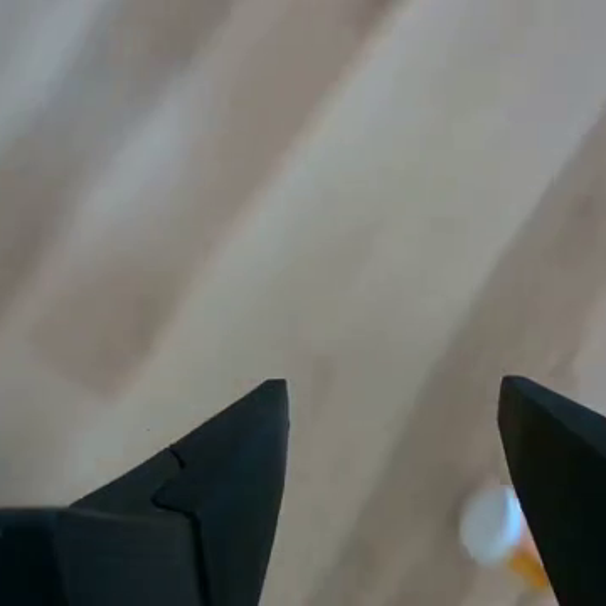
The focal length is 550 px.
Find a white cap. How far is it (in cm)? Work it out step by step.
Position in the image: (494, 524)
Edges: (491, 487), (491, 564)
Apparent size = 564 - 487 = 77 px
True size ≈ 2.8 cm
Distance = focal length · true size / apparent size = 550 · 2.8 / 77 = 20.0 cm
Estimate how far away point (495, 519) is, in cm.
21.2
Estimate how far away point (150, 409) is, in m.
0.19
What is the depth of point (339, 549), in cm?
20.7
